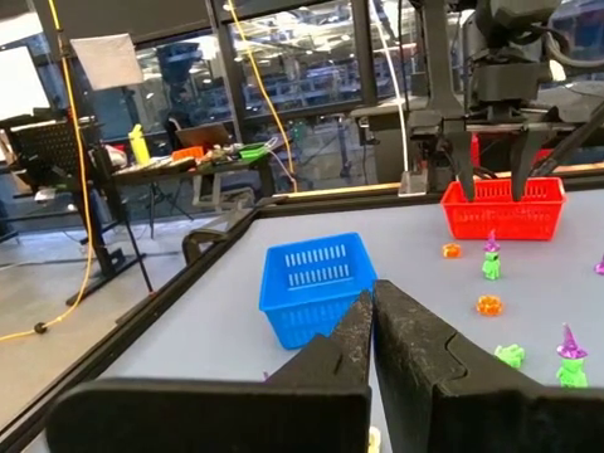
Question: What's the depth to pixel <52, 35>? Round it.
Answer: 2.68 metres.

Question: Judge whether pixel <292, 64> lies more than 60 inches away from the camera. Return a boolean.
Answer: True

